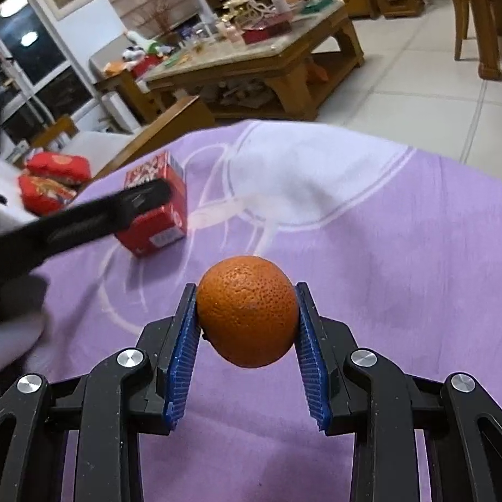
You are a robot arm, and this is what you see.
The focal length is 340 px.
Q1. Keeping the red box seen at (159, 228) where it is, which way must the orange seen at (246, 299) be moved to reach it, right or left?
(a) left
(b) right
A1. (a)

Q2. The red box seen at (159, 228) is fixed in place. Closer to the camera or farther from it: which way does the orange seen at (246, 299) have to go to reach it?
(a) farther
(b) closer
A2. (a)

Q3. Is the orange seen at (246, 299) too wide to fit between gripper fingers opened all the way to 1 centimeter?
(a) Yes
(b) No
A3. (a)

